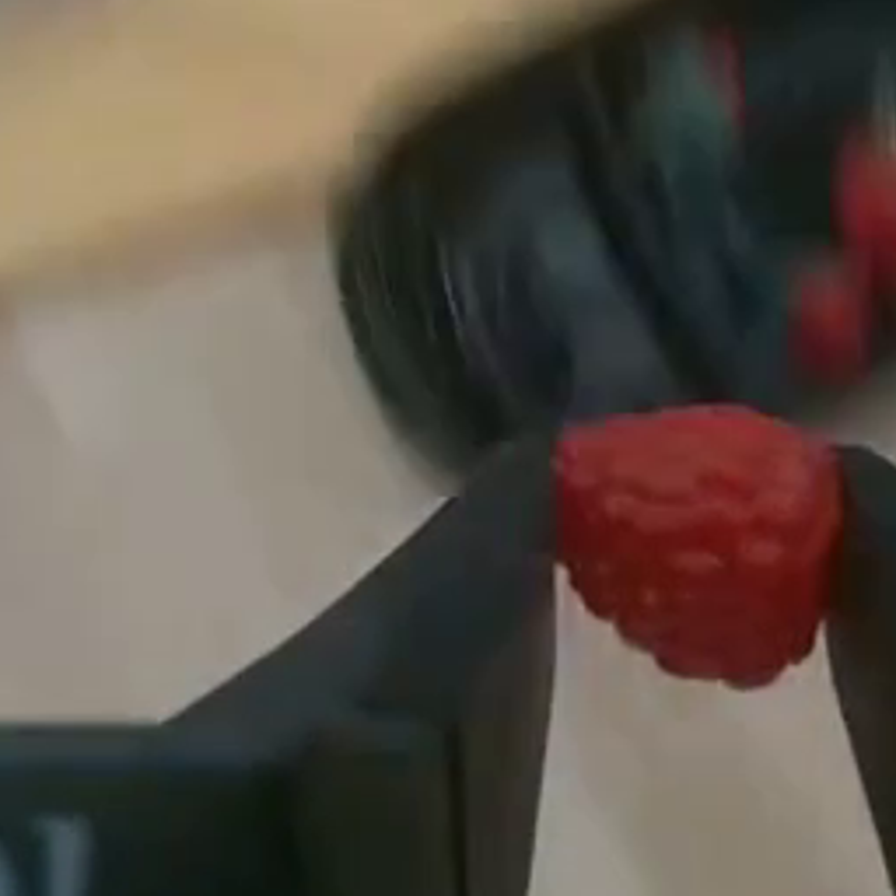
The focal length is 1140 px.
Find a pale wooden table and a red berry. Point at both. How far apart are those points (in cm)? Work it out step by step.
Pale wooden table: at (124, 537), depth ≈ 36.9 cm
Red berry: at (698, 537), depth ≈ 9.5 cm
Difference in the image plane ≈ 16.5 cm
Depth difference = 36.9 − 9.5 = 27.4 cm
Straight-line distance = √(difference in the image plane² + depth difference²) = √(16.5² + 27.4²) = 32.0 cm
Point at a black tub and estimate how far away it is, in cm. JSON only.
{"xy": [754, 204], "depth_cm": 36.0}
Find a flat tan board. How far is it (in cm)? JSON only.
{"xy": [159, 99], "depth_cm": 41.3}
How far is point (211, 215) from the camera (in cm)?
40.1
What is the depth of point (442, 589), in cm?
7.6
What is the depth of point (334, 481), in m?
0.364
